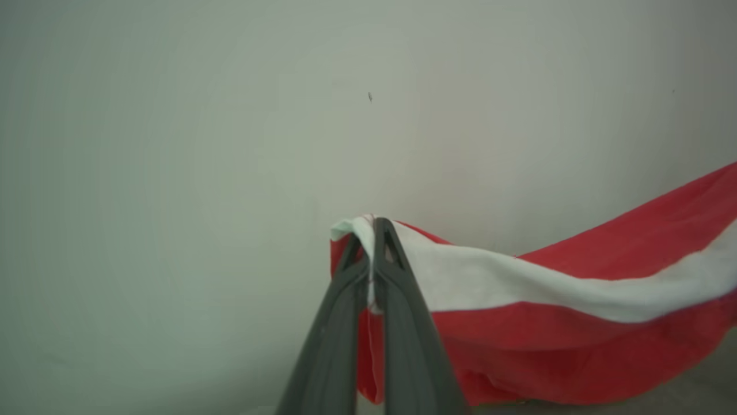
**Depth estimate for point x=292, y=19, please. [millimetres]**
255 mm

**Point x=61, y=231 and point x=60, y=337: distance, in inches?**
4.4 in

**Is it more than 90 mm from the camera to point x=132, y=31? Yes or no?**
Yes

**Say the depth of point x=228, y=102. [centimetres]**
25.6 cm

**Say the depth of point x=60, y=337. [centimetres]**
25.2 cm

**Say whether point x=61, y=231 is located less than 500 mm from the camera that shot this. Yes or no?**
Yes

